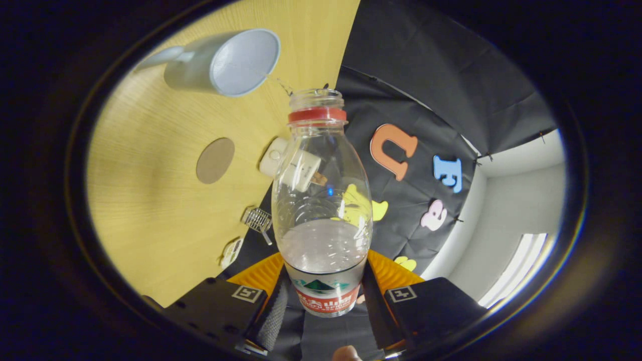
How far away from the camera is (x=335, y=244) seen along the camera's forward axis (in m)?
0.086

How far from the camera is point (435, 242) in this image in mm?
1039

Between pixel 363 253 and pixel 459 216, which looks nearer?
pixel 363 253

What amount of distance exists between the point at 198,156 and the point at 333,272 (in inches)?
10.60

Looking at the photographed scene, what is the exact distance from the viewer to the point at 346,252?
8.8cm

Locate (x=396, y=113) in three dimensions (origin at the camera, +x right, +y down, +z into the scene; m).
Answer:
(0.465, -0.552, 0.911)

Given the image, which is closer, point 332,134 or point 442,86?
point 332,134

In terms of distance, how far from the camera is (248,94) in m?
0.234

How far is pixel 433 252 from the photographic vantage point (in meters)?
1.045

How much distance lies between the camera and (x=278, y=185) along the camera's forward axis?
0.298 feet

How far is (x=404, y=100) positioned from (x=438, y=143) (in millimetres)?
451

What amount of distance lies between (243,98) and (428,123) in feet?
3.943

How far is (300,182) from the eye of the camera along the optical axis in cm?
8.3

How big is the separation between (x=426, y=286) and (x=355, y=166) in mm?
92

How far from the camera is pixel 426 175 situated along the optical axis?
0.987 meters

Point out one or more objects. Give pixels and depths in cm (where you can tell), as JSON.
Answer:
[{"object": "uncapped bottle", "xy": [322, 200], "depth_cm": 8.3}, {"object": "counter", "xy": [150, 200]}, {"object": "cup", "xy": [225, 62]}, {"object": "round coaster", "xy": [215, 160], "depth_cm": 25.4}]

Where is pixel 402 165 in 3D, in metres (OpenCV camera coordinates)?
(0.469, -0.152, 0.931)

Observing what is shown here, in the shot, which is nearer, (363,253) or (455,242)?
(363,253)
